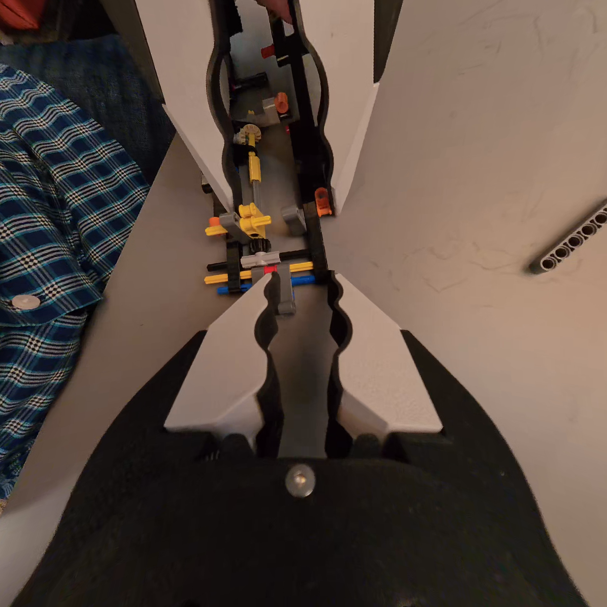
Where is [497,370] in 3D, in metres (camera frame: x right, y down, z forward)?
(0.101, 0.035, 0.133)

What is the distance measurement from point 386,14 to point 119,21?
0.092 meters

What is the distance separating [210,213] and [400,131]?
133 mm

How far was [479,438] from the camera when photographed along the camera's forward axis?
60mm

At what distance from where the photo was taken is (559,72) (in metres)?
0.143

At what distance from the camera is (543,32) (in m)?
0.147

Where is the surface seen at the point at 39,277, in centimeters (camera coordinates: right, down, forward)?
(-15.3, -1.5, 14.8)

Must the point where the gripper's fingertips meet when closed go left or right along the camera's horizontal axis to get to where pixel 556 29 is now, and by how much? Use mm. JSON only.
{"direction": "right", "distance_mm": 145}

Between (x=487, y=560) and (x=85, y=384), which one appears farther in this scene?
(x=85, y=384)

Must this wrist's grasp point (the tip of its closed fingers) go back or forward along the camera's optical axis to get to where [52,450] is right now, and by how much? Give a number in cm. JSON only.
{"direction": "forward", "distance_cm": 2.5}

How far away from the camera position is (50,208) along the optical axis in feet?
0.639

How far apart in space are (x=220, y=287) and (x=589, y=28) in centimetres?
26.0

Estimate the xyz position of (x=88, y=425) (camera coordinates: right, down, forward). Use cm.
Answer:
(-14.7, 8.4, 17.5)

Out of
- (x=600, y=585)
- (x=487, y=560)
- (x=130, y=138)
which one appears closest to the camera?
(x=487, y=560)

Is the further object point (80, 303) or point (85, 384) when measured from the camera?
point (85, 384)

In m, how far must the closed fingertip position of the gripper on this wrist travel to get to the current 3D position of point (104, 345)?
0.151

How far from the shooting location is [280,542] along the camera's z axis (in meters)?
0.042

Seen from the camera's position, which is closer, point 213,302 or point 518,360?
point 518,360

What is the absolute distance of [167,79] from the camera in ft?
0.325

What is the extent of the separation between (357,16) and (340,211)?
3.25 inches

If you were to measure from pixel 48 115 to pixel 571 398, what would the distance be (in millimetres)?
398

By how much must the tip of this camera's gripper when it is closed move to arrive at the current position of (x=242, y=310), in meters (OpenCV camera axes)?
(-0.025, 0.018, -0.049)

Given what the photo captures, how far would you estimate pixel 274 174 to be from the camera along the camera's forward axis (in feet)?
0.559

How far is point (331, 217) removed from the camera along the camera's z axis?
16.0 centimetres

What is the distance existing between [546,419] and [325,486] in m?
0.141

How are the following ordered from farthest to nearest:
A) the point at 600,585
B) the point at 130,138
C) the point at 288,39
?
the point at 130,138
the point at 288,39
the point at 600,585

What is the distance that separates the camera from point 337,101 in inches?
4.16
